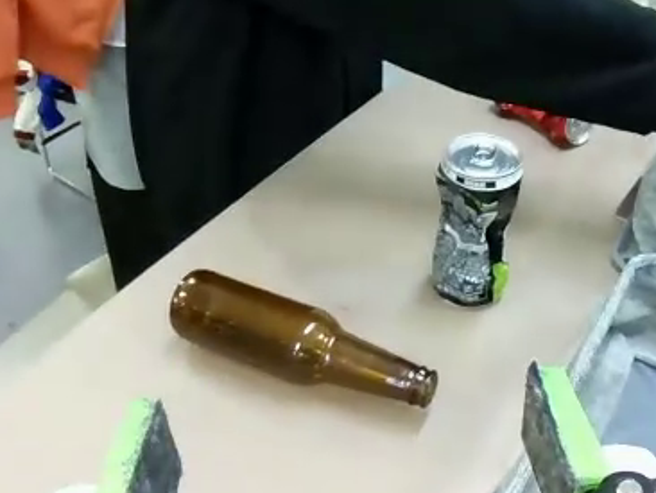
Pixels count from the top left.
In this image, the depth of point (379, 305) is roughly 509 mm.
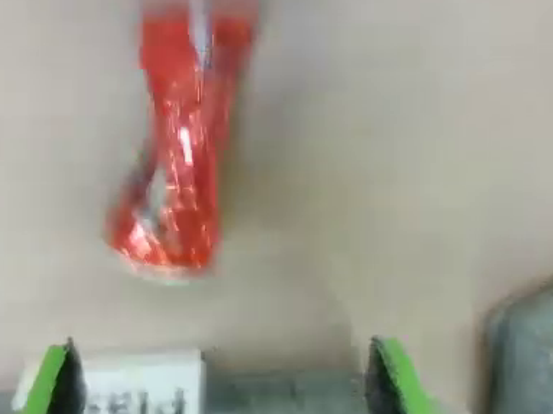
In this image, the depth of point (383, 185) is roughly 260 mm.
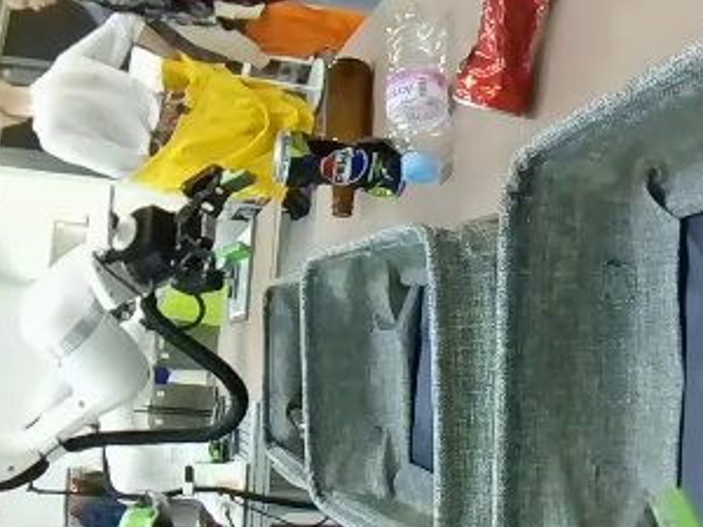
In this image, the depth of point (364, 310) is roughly 763 mm.
